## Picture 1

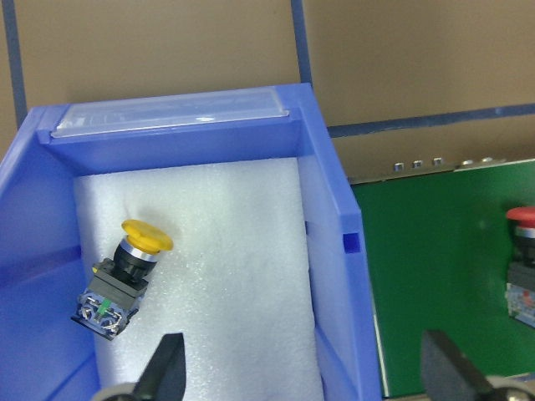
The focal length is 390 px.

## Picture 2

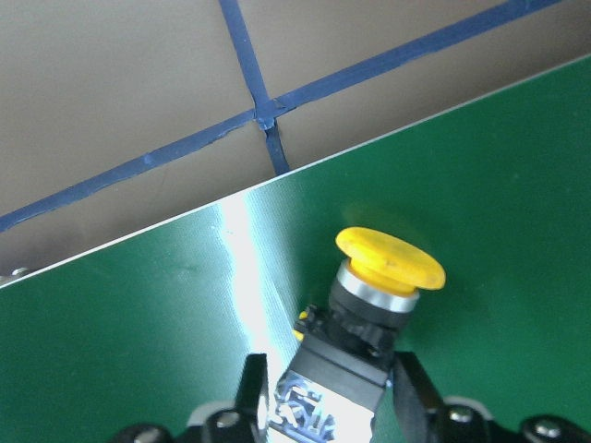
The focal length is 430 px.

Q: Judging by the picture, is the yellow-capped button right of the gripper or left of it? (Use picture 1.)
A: Left.
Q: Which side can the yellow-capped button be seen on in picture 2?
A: Right.
